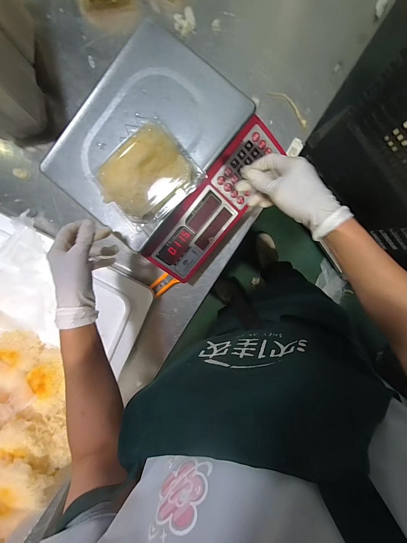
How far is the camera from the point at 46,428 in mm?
489

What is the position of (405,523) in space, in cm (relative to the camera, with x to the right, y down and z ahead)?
(11.3, 14.1, 14.2)

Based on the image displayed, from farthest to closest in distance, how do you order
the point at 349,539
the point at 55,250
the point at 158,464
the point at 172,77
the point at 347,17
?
the point at 347,17 → the point at 172,77 → the point at 55,250 → the point at 158,464 → the point at 349,539

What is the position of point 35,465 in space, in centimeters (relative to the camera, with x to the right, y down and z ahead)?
(-30.7, 35.3, 46.0)

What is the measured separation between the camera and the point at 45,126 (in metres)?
0.51

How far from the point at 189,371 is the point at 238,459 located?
0.13 metres

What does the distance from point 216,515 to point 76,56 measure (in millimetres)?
733

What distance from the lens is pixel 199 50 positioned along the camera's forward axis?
0.48 meters

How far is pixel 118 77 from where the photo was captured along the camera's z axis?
0.39 meters

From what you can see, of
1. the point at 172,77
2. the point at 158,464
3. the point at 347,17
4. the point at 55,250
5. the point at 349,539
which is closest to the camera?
the point at 349,539

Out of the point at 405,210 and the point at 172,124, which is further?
the point at 405,210

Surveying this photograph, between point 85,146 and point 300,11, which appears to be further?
point 300,11

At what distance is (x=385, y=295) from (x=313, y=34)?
498mm

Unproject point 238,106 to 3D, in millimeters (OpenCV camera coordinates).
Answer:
(54, -249, 381)

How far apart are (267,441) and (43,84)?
2.356 feet

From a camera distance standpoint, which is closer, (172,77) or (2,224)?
(172,77)

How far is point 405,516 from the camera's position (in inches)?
5.67

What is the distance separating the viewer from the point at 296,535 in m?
0.15

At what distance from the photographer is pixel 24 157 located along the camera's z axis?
1.742 ft

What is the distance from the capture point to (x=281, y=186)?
30.0 cm

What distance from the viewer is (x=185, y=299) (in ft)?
1.75

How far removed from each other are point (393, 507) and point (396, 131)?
0.51 meters

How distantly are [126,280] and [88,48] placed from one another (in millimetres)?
470
